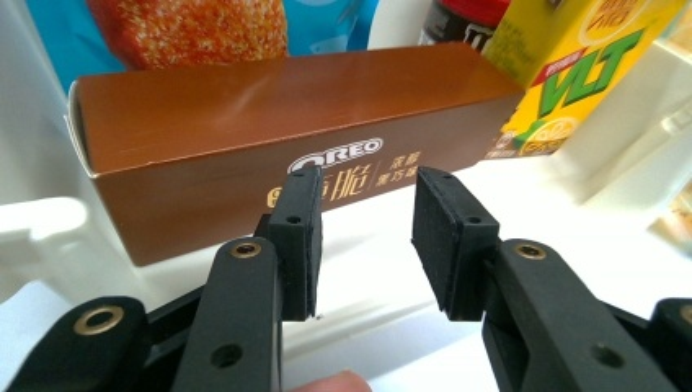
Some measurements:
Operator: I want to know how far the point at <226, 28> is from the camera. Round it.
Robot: About 14 centimetres.
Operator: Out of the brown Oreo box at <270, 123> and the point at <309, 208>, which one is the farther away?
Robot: The brown Oreo box at <270, 123>.
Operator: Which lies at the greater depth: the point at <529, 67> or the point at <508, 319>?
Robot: The point at <529, 67>.
